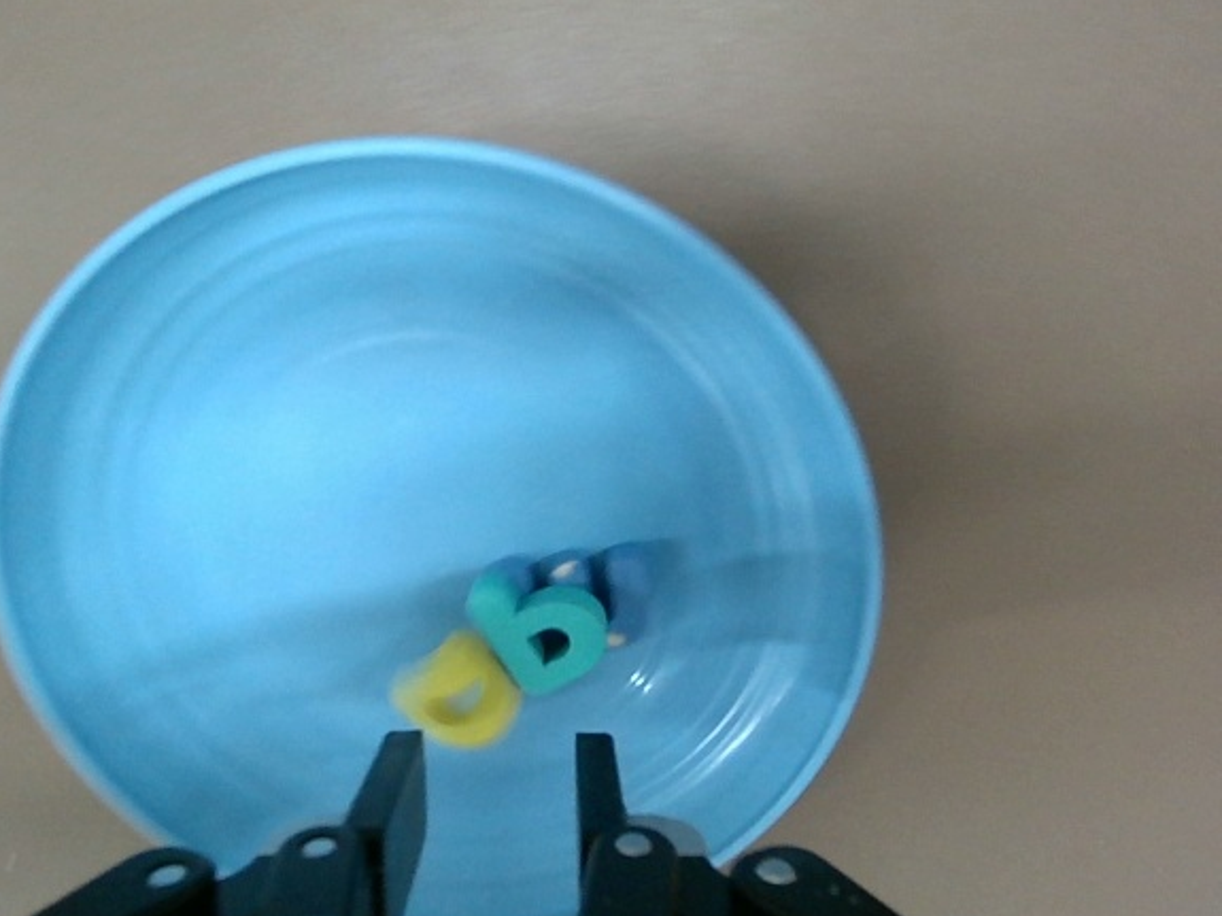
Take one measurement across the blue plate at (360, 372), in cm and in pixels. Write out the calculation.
True size ≈ 19.2 cm
Opposite edges: (7, 376), (860, 686)
Apparent size = √((860 - 7)² + (686 - 376)²) = 908 px
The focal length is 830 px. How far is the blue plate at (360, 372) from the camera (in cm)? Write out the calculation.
Distance from the camera = focal length × true size / apparent size = 830 × 19.2 / 908 = 17.6 cm
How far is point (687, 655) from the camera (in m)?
0.198
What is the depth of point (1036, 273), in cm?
17.5
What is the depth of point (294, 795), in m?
0.217
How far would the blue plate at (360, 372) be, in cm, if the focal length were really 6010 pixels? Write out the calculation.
Distance from the camera = focal length × true size / apparent size = 6010 × 19.2 / 908 = 127.1 cm
